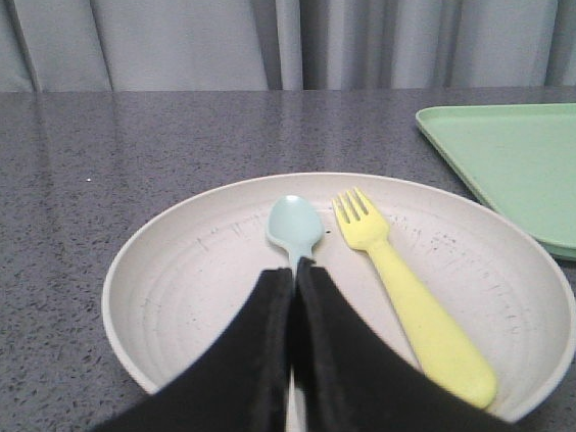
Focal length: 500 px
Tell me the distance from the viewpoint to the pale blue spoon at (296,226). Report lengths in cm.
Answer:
29.2 cm
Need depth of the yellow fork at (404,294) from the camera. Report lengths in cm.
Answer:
23.3 cm
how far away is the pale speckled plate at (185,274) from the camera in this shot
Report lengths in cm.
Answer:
26.1 cm
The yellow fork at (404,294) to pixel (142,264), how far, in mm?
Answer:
126 mm
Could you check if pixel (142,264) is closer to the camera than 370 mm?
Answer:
yes
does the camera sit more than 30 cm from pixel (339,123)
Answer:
yes
